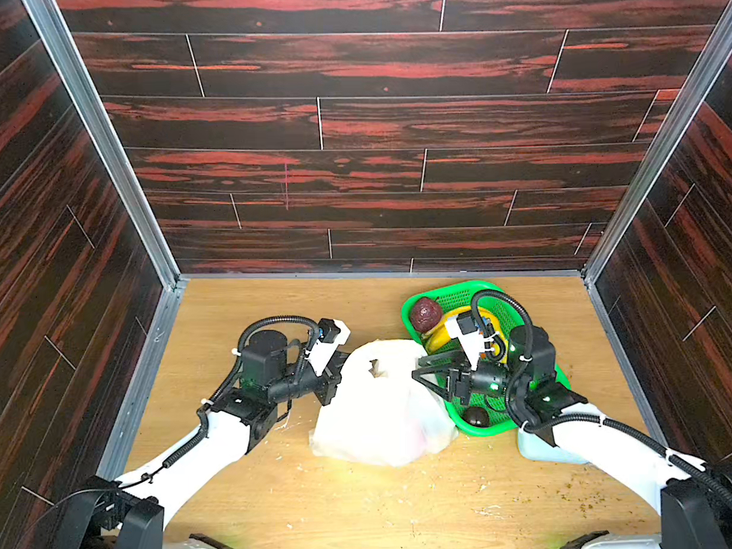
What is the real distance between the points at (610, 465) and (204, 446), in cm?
50.0
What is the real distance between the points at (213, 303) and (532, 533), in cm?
92.1
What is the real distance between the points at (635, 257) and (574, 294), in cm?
16.9
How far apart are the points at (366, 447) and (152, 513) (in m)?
0.470
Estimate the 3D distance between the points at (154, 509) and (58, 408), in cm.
52.4
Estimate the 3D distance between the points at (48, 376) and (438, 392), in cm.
69.1
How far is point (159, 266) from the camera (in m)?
1.204
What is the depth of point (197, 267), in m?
1.233
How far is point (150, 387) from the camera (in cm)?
101.6
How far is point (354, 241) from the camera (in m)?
1.155
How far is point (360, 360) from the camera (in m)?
0.748
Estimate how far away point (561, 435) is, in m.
0.604
